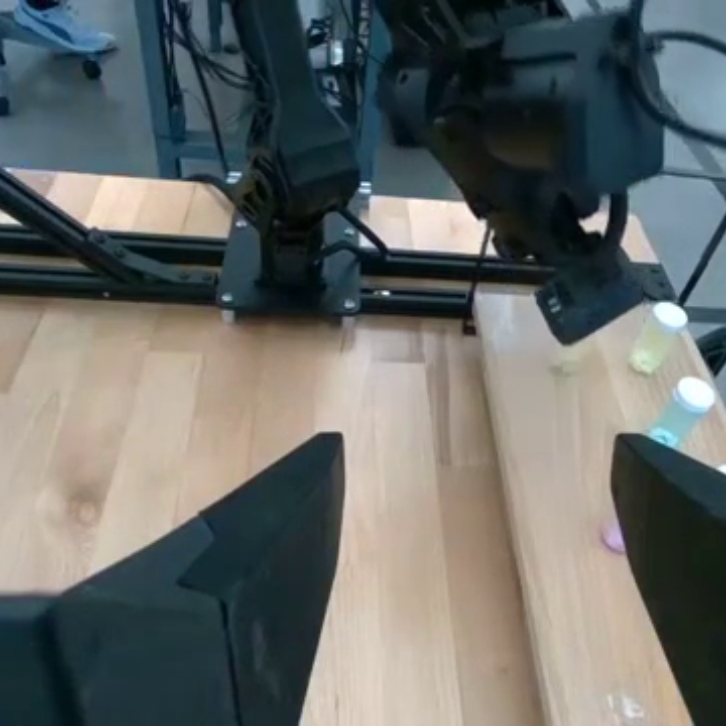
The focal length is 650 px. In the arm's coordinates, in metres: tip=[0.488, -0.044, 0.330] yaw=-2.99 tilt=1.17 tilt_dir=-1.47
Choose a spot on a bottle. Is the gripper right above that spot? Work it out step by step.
Bottle: at (666, 321)
Spot straight below the gripper: below the picture
Gap right in the picture ≈ 0.210 m
Gap up in the picture ≈ 0.319 m
Picture right, in the arm's axes = (cos(yaw), sin(yaw)) = (cos(-2.99), sin(-2.99)) = (-0.989, -0.151)
Picture up, in the arm's axes = (-sin(yaw), cos(yaw)) = (0.151, -0.989)
Move = gap right × picture right + gap up × picture up = 0.210 × (-0.989, -0.151) + 0.319 × (0.151, -0.989) = (-0.160, -0.347) m
New position = tip + move = (0.488, -0.044) + (-0.160, -0.347) = (0.328, -0.391) m
Length of the move = √((-0.160)² + (-0.347)²) = 0.382 m
Lined up (within 0.02 m)? 0.382 ≥ 0.02, so no
